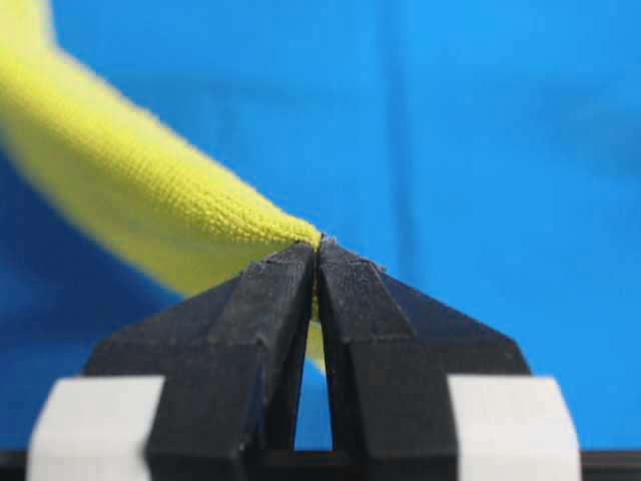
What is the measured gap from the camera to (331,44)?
0.344m

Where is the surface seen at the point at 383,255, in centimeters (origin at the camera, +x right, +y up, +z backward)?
(3.4, -0.9, -29.7)

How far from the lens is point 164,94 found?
321mm

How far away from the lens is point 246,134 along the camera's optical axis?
1.036 feet

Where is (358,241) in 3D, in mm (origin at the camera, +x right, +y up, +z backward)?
(23, -2, -299)

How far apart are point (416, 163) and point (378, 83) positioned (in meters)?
0.051

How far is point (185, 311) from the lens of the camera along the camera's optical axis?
0.305 ft

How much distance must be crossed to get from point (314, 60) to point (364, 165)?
0.218ft

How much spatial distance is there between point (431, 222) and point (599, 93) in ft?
0.418

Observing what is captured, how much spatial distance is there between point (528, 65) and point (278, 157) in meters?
0.151

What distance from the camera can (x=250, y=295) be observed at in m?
0.101

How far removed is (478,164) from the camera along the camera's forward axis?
12.68 inches

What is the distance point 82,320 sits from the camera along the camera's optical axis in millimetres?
272

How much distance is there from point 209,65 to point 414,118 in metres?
0.110

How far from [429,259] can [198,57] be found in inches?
6.21

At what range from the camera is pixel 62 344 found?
0.876 ft

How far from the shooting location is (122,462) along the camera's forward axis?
0.062 meters

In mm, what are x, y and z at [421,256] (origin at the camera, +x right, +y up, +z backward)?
(53, -9, -299)
